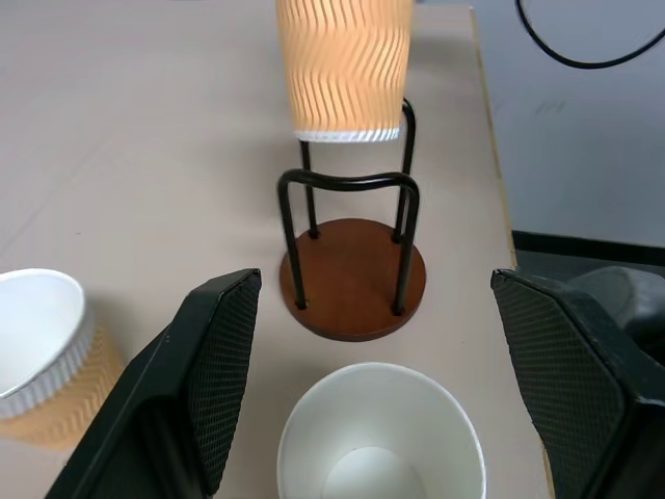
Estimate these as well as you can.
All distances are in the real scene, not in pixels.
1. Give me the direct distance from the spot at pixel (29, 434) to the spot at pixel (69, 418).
Estimated: 1.6 centimeters.
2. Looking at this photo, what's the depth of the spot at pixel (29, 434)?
It's 19.2 centimeters away.
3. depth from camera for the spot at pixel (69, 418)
I'd estimate 20.0 centimeters.
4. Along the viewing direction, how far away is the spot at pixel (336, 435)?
The depth is 19.9 centimeters.
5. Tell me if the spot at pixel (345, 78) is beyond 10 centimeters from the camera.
yes
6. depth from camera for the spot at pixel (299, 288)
Looks like 25.9 centimeters.
